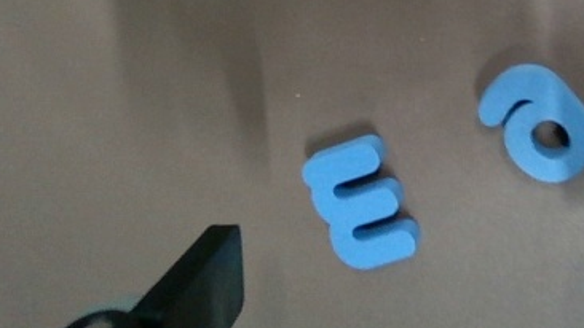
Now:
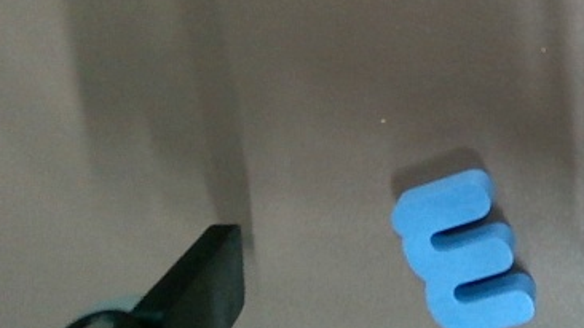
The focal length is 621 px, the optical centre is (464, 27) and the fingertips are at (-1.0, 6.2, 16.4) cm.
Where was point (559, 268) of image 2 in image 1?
[438, 213]
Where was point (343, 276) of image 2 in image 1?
[267, 221]
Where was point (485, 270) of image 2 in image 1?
[376, 215]
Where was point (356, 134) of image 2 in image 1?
[278, 106]
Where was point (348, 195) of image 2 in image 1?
[270, 155]
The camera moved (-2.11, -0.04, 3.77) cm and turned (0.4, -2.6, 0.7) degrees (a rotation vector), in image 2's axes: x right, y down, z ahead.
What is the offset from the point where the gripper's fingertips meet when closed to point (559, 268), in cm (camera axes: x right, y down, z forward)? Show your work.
In image 1: (438, 213)
Lens distortion: small
With the camera's turn undone = (438, 213) rotated by (-0.4, 2.6, -0.7) degrees = (468, 218)
Parallax in x = 468 - 559 = -91 px
Pixels from centre = 468 - 464 = 4 px
Depth = (focal length * move right - pixels from centre * move ahead) / parallax = (621 * (-2.11) - 4 * 3.77) / (-91) = (-1310.31 - 15.08) / (-91) = -1325.39 / (-91) = 14.6 cm
Right of the camera = (x - centre x) * depth / focal length = (559 - 464) * 14.6 / 621 = 2.2 cm
Down from the camera = (y - centre y) * depth / focal length = (268 - 27) * 14.6 / 621 = 5.7 cm
From the fingertips = (right, down, depth) - fingertips = (2.2, 5.7, 14.6) - (-1.0, 6.2, 16.4) = (3.2, -0.5, -1.8) cm
Between the fingers? maybe
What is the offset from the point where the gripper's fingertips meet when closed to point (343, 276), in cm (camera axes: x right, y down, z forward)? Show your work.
In image 1: (267, 221)
Lens distortion: small
With the camera's turn undone = (267, 221) rotated by (-0.4, 2.6, -0.7) degrees = (300, 225)
Parallax in y = 225 - 276 = -51 px
Pixels from centre = 225 - 27 = 198 px
Depth = (focal length * move down - pixels from centre * move ahead) / parallax = (621 * (-0.04) - 198 * 3.77) / (-51) = (-24.84 - 746.46) / (-51) = -771.3 / (-51) = 15.1 cm
Right of the camera = (x - centre x) * depth / focal length = (343 - 464) * 15.1 / 621 = -2.9 cm
Down from the camera = (y - centre y) * depth / focal length = (276 - 27) * 15.1 / 621 = 6.1 cm
From the fingertips = (right, down, depth) - fingertips = (-2.9, 6.1, 15.1) - (-1.0, 6.2, 16.4) = (-1.9, -0.1, -1.3) cm
Between the fingers? yes
